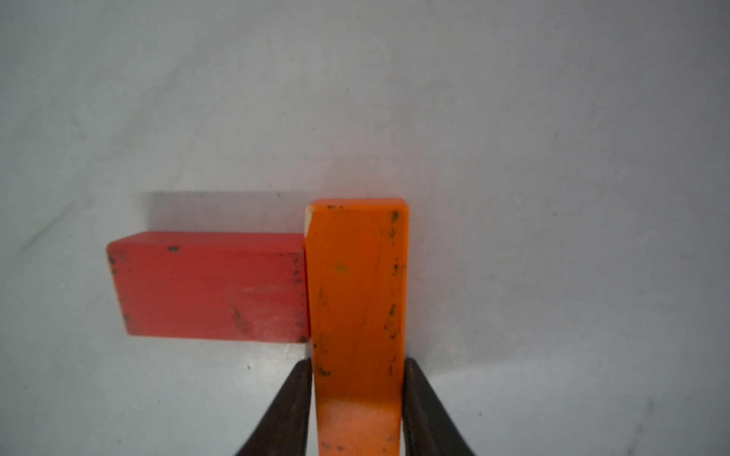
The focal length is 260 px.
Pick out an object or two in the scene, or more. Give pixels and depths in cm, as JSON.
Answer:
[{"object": "orange block", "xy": [355, 285], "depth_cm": 7.1}]

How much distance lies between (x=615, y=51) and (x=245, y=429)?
0.171 meters

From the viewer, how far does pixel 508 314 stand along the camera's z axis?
0.087 meters

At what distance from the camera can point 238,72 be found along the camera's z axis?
2.90 inches

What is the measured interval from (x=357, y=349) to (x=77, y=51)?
0.382 feet

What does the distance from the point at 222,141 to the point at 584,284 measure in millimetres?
122

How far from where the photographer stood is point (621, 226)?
7.8 centimetres

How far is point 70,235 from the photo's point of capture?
0.089 m

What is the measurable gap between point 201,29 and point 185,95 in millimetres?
18

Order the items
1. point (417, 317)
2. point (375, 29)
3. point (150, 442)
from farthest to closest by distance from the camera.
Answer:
1. point (150, 442)
2. point (417, 317)
3. point (375, 29)

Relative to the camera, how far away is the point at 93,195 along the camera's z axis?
8.5 centimetres

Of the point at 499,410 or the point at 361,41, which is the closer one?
the point at 361,41

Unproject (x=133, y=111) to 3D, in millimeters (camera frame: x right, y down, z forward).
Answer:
(-68, -33, 78)

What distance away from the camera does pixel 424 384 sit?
7.9 centimetres

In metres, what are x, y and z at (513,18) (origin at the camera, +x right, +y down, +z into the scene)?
(0.042, -0.051, 0.067)

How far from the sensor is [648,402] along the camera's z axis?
9.1 centimetres

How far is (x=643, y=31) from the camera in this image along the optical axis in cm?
6.6

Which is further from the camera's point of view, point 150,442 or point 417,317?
point 150,442
